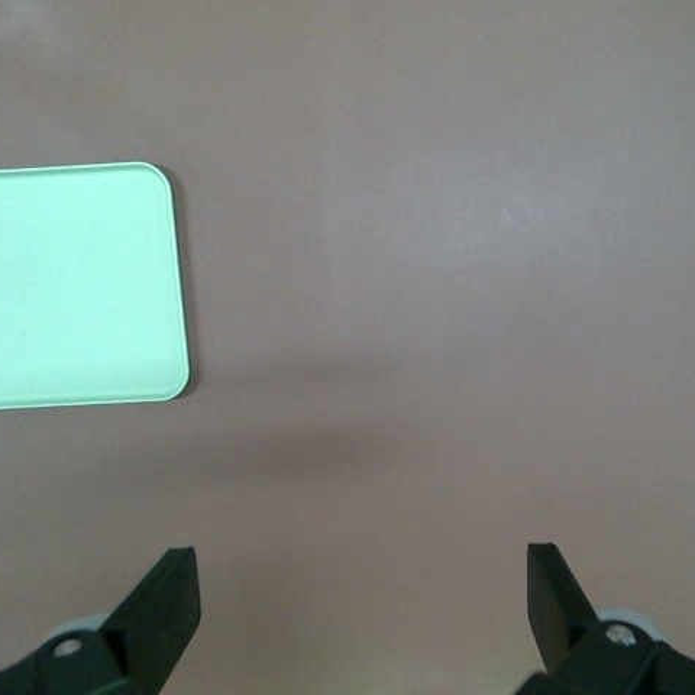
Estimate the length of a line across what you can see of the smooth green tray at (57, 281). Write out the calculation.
Actual span ≈ 26.7 cm
Edge pixels: (50, 168), (61, 405)
Apparent span = √((61 − 50)² + (405 − 168)²) = 237 px
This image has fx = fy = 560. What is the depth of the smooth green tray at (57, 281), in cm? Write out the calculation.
Depth = focal length × actual span / apparent span = 560 × 26.7 / 237 = 63.1 cm
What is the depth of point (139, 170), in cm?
61.2
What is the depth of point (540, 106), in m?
0.60
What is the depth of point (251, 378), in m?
0.64
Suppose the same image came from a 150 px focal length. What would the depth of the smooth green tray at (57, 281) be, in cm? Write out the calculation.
Depth = focal length × actual span / apparent span = 150 × 26.7 / 237 = 16.9 cm
